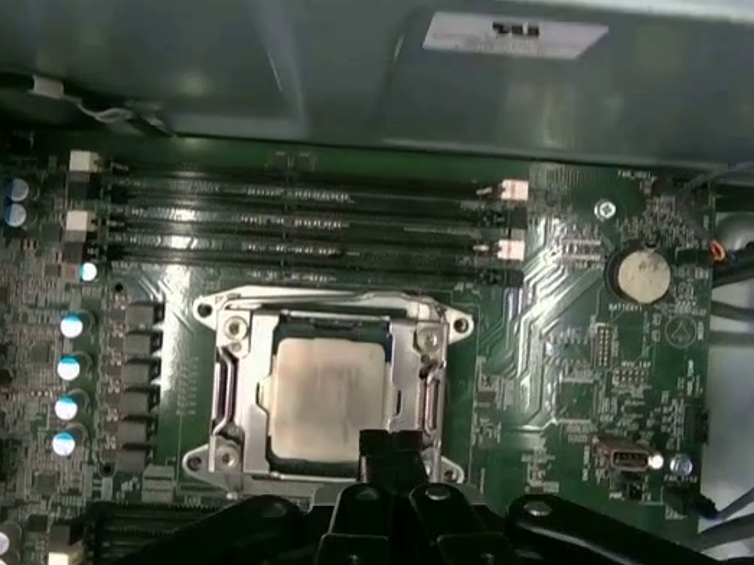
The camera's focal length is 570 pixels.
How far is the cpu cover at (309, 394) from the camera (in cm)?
20.4
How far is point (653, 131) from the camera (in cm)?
16.4
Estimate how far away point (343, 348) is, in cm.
20.1
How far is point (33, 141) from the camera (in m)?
0.21
